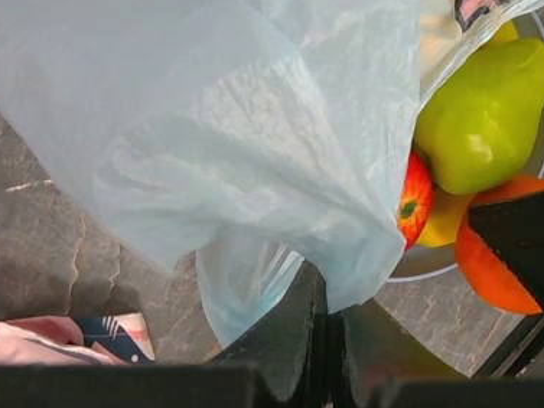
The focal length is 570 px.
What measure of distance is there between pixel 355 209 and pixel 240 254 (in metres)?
0.035

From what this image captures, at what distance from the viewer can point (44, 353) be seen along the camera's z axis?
30.2cm

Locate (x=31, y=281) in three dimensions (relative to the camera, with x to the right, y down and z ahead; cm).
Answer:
(-13.3, 4.3, 33.2)

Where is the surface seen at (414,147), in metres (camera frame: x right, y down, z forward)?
(0.078, -0.031, 0.302)

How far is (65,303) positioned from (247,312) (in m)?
0.231

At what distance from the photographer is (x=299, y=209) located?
0.379ft

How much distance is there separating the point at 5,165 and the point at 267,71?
0.242 metres

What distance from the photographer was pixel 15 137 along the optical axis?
309 millimetres

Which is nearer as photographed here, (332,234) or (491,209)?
(332,234)

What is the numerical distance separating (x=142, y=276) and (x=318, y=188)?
9.88 inches

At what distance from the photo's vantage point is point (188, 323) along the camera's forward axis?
359 mm

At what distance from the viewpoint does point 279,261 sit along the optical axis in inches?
5.18

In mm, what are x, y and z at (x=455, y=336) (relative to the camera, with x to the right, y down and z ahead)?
(136, 98, 409)

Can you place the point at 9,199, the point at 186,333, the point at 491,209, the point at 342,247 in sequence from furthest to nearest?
1. the point at 186,333
2. the point at 9,199
3. the point at 491,209
4. the point at 342,247

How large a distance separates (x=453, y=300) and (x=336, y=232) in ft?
1.036

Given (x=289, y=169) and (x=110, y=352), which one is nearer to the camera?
(x=289, y=169)

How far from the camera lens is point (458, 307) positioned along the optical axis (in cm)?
40.2

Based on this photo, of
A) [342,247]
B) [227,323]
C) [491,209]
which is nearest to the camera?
[342,247]

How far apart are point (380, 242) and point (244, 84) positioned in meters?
0.042

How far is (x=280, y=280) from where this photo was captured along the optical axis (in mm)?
135

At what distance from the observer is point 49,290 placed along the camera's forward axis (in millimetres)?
335

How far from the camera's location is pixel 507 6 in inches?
6.93

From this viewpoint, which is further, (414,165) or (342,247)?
(414,165)
